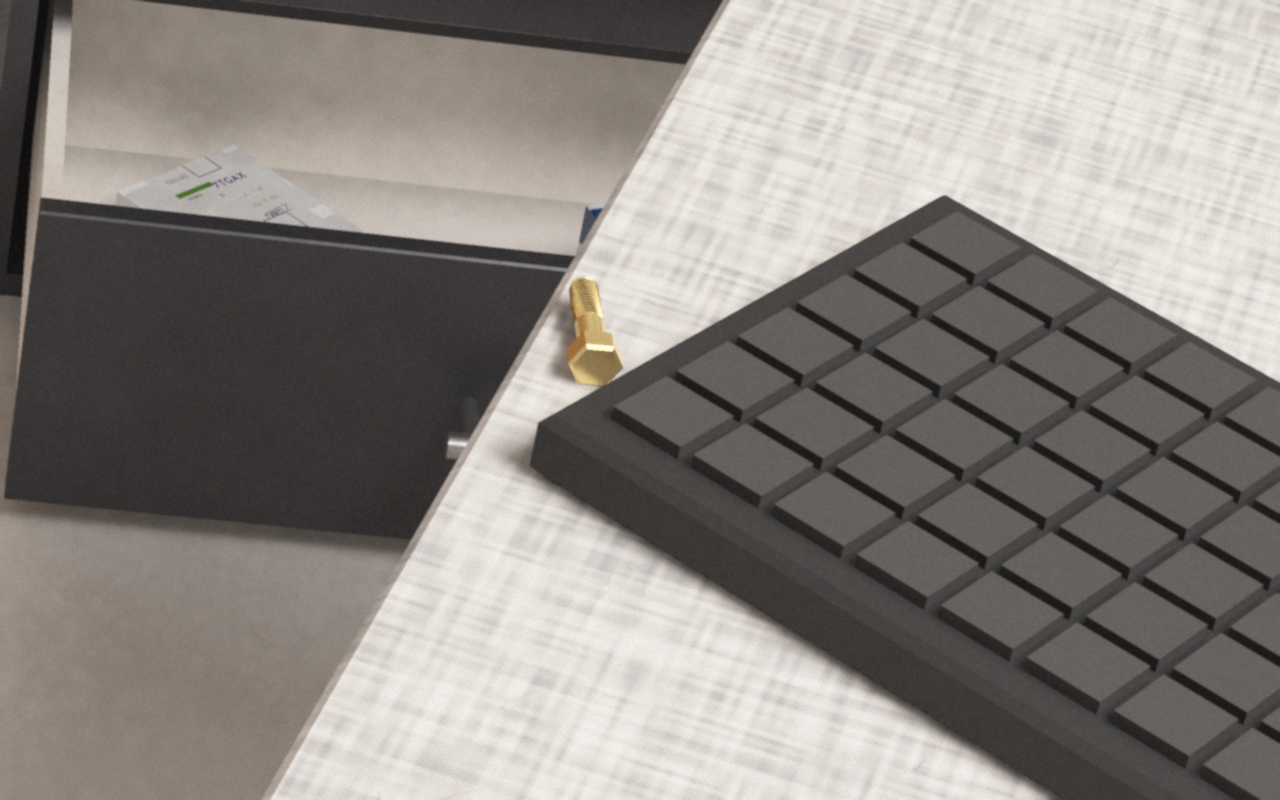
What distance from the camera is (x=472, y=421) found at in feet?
6.51

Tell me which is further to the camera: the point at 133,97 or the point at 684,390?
the point at 133,97

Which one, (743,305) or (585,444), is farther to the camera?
(743,305)

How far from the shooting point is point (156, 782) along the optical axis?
1901 millimetres

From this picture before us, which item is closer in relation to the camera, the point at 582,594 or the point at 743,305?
the point at 582,594

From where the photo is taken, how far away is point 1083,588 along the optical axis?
2.886 ft

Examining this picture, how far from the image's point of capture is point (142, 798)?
1.89 m

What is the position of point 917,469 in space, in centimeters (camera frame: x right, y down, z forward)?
(5.1, 1.3, 90.2)

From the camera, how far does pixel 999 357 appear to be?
94.1cm

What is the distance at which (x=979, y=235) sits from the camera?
0.97 m

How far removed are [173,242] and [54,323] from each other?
62 mm

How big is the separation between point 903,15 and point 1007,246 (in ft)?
0.39

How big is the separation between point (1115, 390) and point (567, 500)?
11.1 centimetres

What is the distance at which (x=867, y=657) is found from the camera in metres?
0.87

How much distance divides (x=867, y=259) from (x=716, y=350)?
5.5 centimetres

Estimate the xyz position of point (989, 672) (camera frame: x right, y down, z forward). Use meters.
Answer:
(0.062, 0.048, 0.859)

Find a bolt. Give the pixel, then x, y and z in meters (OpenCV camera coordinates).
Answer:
(592, 337), at (-0.009, -0.012, 0.933)

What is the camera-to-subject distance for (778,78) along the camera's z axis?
1.04 metres
